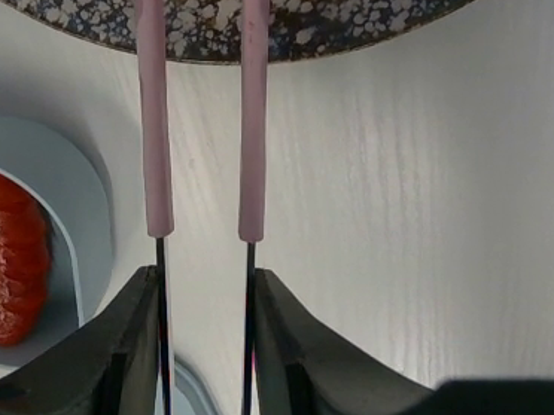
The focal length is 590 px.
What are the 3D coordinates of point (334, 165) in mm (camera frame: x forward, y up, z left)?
(215, 15, -20)

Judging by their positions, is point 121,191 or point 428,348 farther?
point 428,348

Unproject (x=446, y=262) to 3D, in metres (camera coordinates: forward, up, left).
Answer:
(0.233, -0.021, -0.064)

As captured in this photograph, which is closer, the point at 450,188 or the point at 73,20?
the point at 73,20

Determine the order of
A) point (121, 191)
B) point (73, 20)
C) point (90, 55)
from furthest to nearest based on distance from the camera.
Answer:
point (121, 191) > point (90, 55) > point (73, 20)

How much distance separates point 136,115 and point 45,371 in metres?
0.146

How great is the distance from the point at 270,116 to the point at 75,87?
0.240 ft

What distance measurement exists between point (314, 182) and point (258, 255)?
42 mm

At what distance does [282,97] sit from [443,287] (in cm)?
10.1

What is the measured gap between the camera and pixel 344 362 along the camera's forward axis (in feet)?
0.289

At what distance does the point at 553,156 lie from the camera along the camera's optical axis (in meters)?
0.205

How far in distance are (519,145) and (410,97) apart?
0.040 m

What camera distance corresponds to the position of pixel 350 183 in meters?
0.219

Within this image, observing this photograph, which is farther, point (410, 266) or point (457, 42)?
point (410, 266)

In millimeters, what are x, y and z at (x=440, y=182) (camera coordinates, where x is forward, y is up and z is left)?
(215, 9, -57)

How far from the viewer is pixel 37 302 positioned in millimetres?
233

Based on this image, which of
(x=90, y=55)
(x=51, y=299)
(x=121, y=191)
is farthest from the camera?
(x=51, y=299)

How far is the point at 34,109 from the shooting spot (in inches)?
8.49

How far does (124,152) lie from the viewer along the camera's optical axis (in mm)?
222

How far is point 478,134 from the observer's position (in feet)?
0.668

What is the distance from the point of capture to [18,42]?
0.661 feet

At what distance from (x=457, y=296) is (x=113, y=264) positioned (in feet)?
0.473

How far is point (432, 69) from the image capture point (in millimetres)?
194
